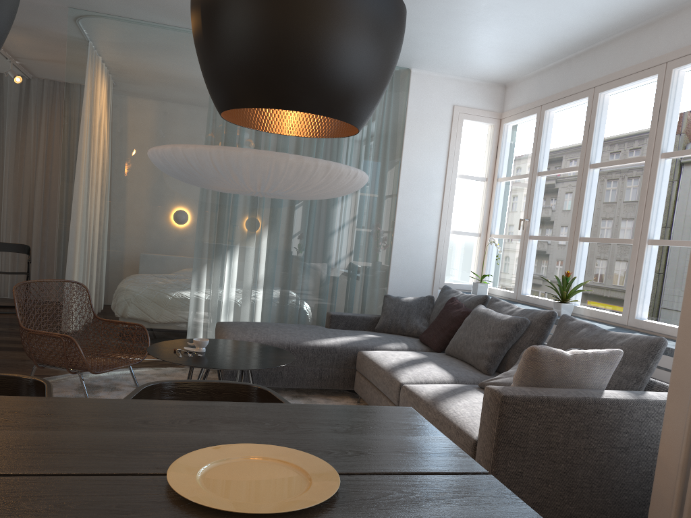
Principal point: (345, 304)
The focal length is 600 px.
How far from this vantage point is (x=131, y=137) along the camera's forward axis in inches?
193

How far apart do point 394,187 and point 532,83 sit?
1.48 m

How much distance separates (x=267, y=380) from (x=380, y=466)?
9.65ft

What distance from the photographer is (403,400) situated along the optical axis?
3.38 metres

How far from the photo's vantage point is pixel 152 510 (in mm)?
1078

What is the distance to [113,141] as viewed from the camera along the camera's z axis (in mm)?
4877

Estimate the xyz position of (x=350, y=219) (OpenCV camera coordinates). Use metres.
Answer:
(0.05, -0.77, 5.44)

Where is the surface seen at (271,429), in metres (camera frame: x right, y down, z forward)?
(-0.20, 0.33, 1.59)

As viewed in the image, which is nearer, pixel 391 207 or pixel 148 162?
pixel 148 162

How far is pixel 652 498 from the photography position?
2.32m

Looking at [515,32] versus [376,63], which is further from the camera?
[515,32]

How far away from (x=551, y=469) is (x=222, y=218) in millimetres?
3603

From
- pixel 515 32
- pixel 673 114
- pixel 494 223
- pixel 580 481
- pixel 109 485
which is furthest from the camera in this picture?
pixel 673 114

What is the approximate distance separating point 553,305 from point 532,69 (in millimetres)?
2170

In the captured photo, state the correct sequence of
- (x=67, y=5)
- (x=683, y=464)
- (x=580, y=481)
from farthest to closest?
(x=67, y=5)
(x=580, y=481)
(x=683, y=464)

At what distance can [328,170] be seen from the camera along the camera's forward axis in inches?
139

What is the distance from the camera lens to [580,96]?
449cm

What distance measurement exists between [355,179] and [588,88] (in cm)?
200

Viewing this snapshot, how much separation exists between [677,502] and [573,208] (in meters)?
2.77

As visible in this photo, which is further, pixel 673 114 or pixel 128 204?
pixel 673 114

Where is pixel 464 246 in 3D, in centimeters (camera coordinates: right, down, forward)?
(659, -317, 3301)

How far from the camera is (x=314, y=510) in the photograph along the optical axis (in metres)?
1.14

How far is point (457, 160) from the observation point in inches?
221
